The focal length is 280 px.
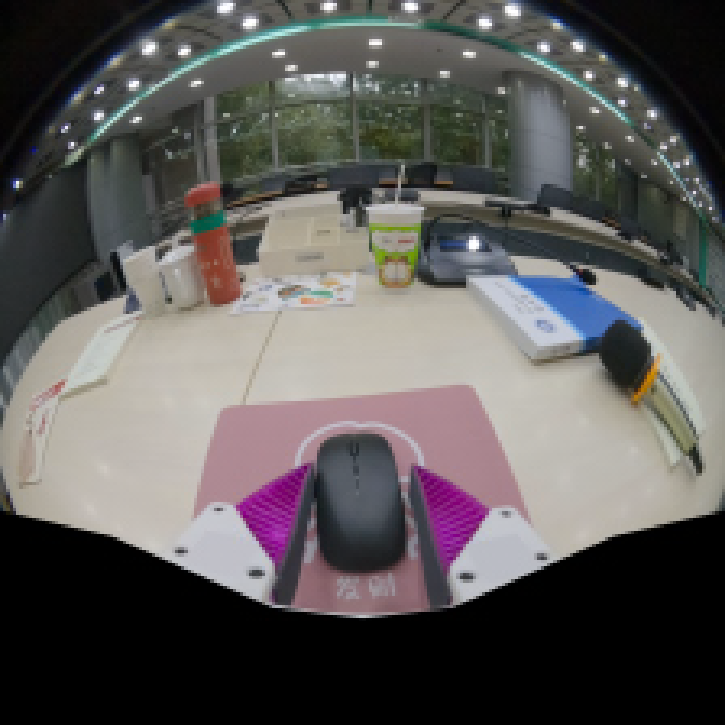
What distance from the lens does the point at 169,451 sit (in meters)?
0.22

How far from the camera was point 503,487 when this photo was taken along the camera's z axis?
0.18 m

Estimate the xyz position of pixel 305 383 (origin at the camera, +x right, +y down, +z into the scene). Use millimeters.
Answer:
(-60, 23, 293)

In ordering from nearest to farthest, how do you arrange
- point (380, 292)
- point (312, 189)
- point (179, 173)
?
point (380, 292) < point (312, 189) < point (179, 173)

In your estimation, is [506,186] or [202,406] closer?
[202,406]

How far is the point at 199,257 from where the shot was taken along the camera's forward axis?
16.11 inches

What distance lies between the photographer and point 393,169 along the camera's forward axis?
12.355ft

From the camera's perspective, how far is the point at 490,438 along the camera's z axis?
0.726 feet

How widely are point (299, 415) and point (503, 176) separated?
19.628 feet

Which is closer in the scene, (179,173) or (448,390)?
(448,390)

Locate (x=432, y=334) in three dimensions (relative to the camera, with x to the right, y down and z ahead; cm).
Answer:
(8.7, -3.4, 35.0)

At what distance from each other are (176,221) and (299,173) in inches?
99.10

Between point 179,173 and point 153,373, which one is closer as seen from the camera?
point 153,373

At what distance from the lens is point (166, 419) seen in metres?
0.26

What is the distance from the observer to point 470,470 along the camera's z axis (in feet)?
0.66

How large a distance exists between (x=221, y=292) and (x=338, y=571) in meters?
0.46

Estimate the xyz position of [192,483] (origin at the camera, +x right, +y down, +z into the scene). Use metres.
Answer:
(-0.149, 0.107, 0.197)

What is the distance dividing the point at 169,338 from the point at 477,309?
497mm

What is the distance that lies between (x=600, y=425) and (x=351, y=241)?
1.678ft

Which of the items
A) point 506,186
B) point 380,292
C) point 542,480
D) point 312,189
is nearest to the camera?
point 542,480

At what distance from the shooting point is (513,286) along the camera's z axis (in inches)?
16.07

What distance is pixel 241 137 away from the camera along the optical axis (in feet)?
11.16

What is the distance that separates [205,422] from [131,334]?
1.163ft
